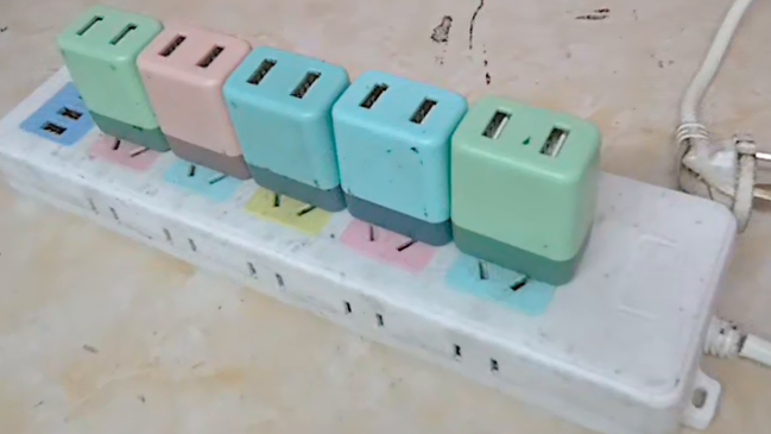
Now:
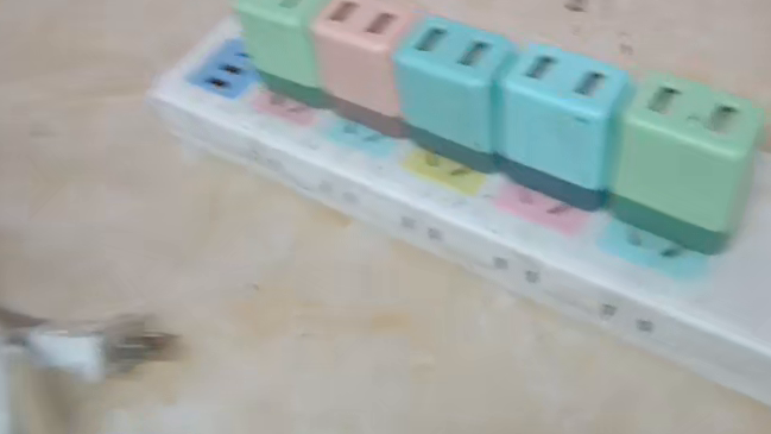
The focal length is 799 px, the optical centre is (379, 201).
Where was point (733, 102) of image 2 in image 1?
[565, 124]
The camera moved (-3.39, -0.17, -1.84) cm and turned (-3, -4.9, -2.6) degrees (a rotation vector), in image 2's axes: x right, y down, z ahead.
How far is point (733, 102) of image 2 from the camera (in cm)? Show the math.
Same point in image 1: (565, 124)
Lens distortion: small
With the camera's turn undone = (565, 124) rotated by (3, 4.9, 2.6) degrees = (645, 89)
Shift in x = 645 − 733 = -88 px
Pixels from centre = 645 − 379 = 266 px
Depth = (focal length × move right − pixels from centre × move ahead) / shift = (799 × (-3.39) − 266 × (-1.84)) / (-88) = (-2708.61 − (-489.44)) / (-88) = -2219.17 / (-88) = 25.2 cm
